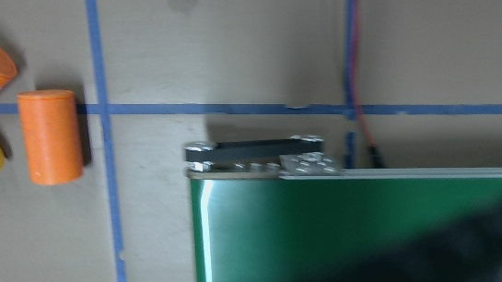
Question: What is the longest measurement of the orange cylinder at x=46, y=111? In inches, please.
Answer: 3in

